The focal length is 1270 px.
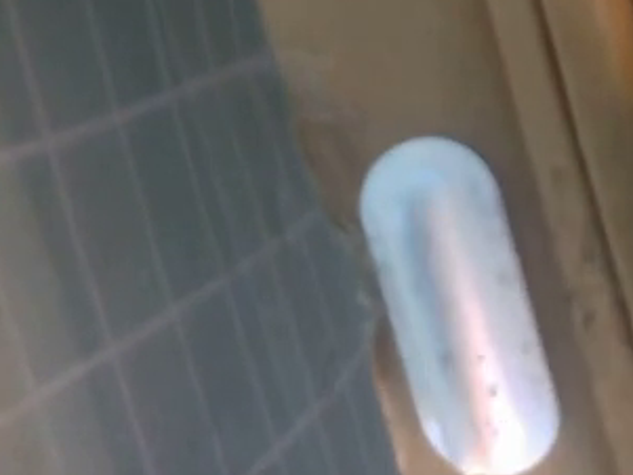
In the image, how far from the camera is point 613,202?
0.382ft

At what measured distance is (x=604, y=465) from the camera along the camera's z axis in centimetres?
12.8

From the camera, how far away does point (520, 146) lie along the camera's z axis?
12.2 cm

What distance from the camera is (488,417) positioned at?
0.419ft

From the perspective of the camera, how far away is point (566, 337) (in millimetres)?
124

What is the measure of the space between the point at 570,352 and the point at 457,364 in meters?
0.011

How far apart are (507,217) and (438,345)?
0.048 feet

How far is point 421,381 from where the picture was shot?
130 mm

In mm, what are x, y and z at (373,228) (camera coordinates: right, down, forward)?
(6, -1, 128)

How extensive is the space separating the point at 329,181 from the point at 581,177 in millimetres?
28

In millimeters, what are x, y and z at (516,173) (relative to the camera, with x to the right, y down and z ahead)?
(19, -6, 123)

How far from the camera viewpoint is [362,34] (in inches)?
5.00

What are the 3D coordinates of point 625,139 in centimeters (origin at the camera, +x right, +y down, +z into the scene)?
(2.8, -0.9, 11.5)

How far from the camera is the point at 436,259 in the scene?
125 millimetres

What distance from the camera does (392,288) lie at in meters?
0.128
